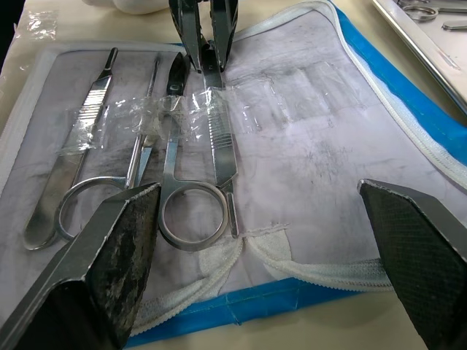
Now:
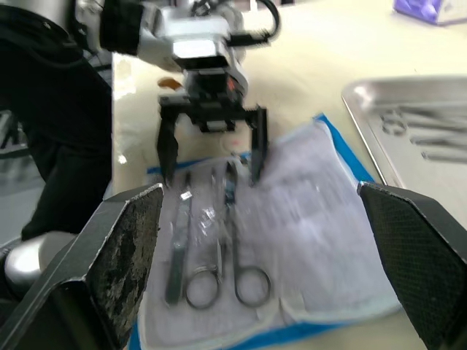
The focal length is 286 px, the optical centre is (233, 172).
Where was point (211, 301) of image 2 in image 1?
hidden
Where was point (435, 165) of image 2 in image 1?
out of view
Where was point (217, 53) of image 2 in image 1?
out of view
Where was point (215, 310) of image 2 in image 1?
hidden
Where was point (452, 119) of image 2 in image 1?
out of view
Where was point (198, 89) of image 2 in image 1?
out of view
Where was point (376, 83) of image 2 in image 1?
out of view
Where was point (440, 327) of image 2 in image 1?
on the gripper
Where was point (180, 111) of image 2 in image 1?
out of view
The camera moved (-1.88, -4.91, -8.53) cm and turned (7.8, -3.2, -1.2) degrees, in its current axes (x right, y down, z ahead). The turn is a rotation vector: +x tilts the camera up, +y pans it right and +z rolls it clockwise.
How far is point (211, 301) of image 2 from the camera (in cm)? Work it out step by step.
Same point in image 1: hidden, so can't triangulate
Depth ≈ 17.0 cm
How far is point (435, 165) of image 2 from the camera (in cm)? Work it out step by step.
Same point in image 1: out of view, so can't triangulate
Depth ≈ 25.6 cm
